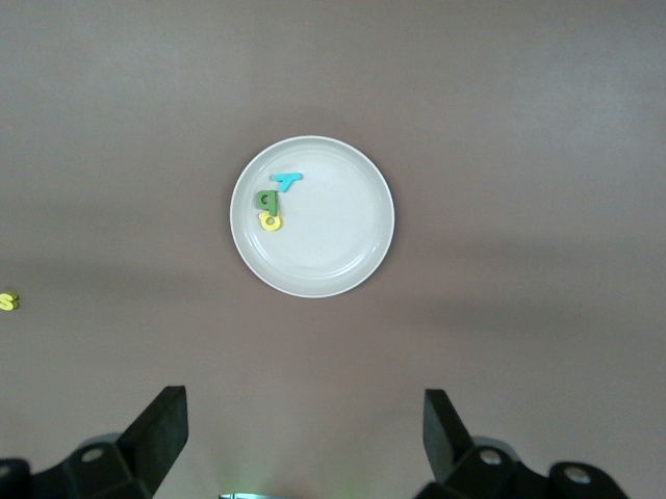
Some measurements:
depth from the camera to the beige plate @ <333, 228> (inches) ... 20.0
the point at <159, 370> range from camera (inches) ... 22.7
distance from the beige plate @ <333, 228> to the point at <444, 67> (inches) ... 8.9
